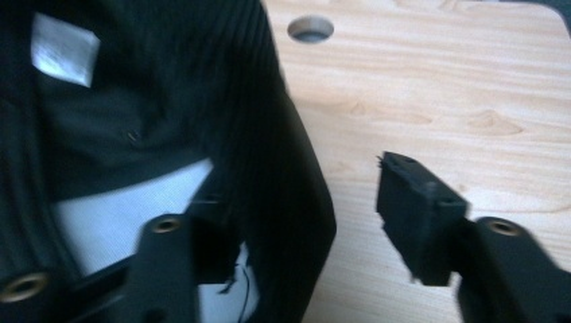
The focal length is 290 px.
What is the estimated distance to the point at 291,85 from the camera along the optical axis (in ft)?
0.882

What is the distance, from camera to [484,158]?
21.6 centimetres

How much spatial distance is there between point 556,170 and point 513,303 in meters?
0.221

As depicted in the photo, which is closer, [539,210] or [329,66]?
[539,210]

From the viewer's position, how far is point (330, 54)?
291mm

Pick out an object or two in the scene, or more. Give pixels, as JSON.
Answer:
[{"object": "white label", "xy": [63, 47]}]

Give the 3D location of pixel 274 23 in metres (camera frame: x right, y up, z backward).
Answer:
(-0.012, 0.154, -0.325)

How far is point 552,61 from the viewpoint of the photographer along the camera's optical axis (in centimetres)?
26.7

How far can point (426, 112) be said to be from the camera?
243 millimetres

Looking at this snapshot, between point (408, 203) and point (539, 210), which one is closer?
point (408, 203)

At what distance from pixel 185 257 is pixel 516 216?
21.7cm

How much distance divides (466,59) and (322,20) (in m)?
0.151

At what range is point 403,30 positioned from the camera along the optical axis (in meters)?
0.305

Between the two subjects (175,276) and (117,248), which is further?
(117,248)

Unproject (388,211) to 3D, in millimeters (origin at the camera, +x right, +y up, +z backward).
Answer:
(35, -17, -99)

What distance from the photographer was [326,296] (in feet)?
0.561

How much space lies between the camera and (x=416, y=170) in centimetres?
9.1

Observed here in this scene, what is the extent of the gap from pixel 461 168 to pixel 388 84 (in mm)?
98
